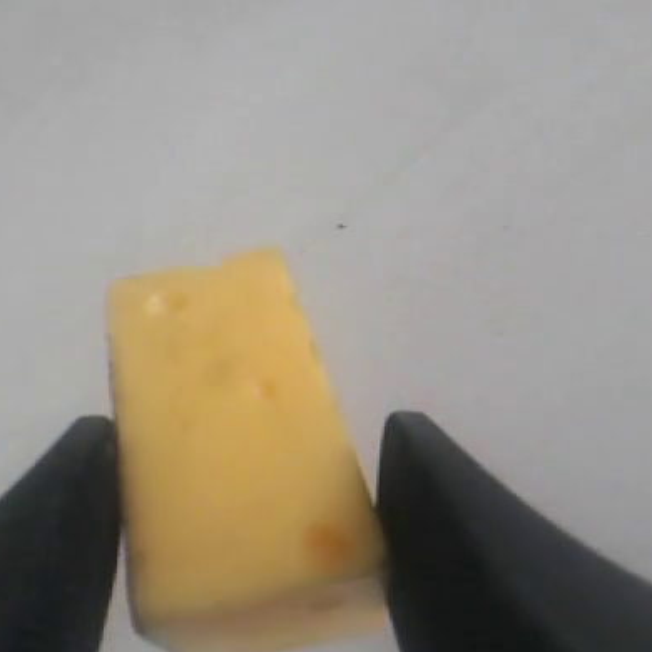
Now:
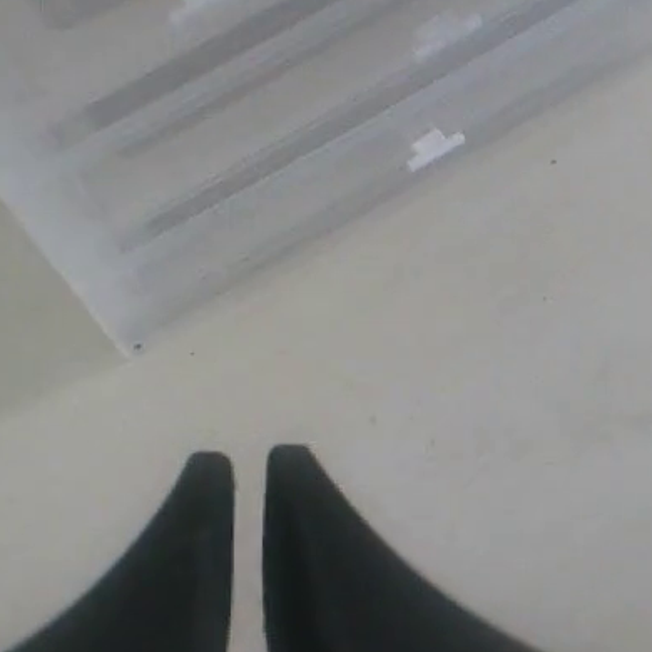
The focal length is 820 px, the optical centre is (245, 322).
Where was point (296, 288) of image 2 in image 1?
out of view
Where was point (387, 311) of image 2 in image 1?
out of view
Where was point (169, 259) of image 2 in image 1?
out of view
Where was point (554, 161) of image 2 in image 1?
out of view
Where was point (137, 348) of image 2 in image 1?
out of view
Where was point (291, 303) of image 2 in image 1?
out of view
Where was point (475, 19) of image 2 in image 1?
out of view
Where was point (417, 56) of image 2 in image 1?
out of view
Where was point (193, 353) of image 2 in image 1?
out of view
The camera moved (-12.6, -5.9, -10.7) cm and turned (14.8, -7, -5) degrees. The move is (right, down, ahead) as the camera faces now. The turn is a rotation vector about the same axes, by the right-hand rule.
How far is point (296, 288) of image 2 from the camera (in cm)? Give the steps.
Same point in image 1: out of view, so can't triangulate
Depth ~ 41.1 cm
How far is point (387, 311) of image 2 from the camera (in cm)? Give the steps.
Same point in image 1: out of view, so can't triangulate
Depth ~ 39.7 cm
